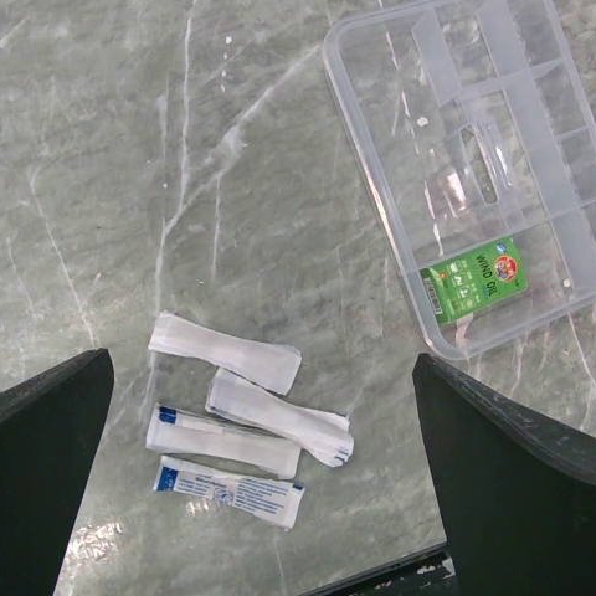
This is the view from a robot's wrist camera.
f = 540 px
Question: how far do I still have to push forward to be even with the lid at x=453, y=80
(a) 15.2 in
(b) 9.7 in
Answer: (b) 9.7 in

Question: Operator question: is the green packet to the gripper's left in this view?
(a) Yes
(b) No
Answer: (b) No

Question: Is the pointing axis of your fingers within 2 in of the lid?
(a) Yes
(b) No
Answer: (b) No

Question: Is the green packet still farther away than 10 in along the line the tool tip is pointing?
(a) No
(b) Yes
Answer: (a) No

